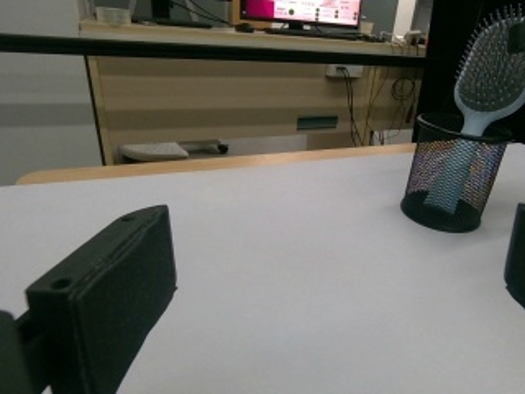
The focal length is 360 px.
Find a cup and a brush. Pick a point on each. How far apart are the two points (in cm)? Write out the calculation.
Cup: pixel (455, 163), depth ≈ 32.4 cm
Brush: pixel (496, 77), depth ≈ 34.7 cm
Gap across the image ≈ 10.0 cm
Depth gap = 34.7 - 32.4 = 2.3 cm
Distance = √(gap across the image² + depth gap²) = √(10.0² + 2.3²) = 10.3 cm
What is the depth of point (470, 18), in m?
1.307
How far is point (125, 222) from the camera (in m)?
0.078
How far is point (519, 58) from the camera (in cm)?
33.9
